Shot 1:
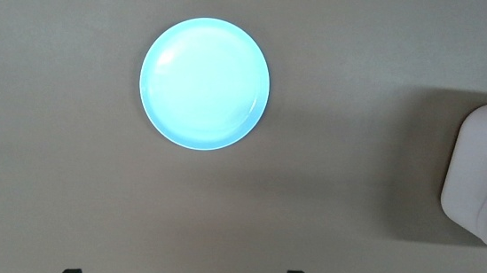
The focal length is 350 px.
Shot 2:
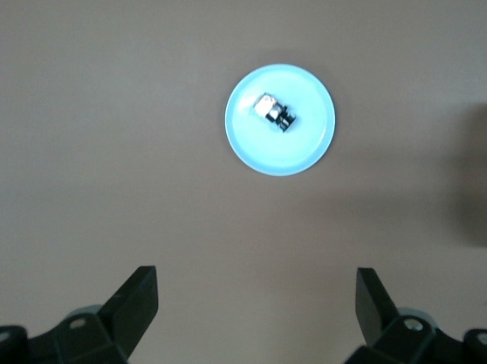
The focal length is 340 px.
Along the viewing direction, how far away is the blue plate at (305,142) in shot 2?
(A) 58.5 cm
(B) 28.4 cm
(A) 58.5 cm
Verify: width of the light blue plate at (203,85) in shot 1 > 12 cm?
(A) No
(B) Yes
(B) Yes
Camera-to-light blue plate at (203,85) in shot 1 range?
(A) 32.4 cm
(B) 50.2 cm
(B) 50.2 cm
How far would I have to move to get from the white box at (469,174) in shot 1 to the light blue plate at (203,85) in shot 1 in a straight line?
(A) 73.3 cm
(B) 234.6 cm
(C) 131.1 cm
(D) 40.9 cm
(D) 40.9 cm
